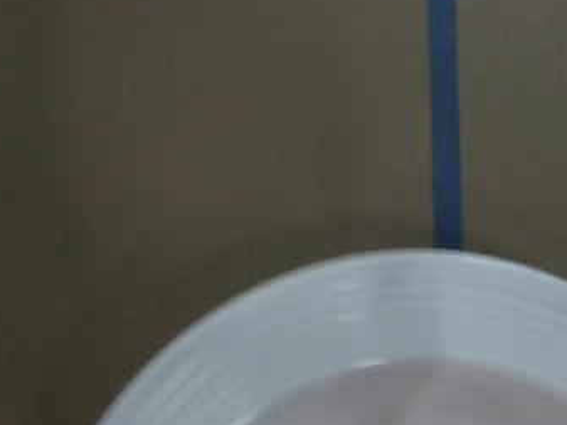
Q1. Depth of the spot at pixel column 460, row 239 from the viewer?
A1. 25.7 centimetres

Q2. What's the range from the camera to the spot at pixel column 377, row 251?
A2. 25.8 centimetres

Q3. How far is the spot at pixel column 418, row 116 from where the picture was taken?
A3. 26.5 centimetres

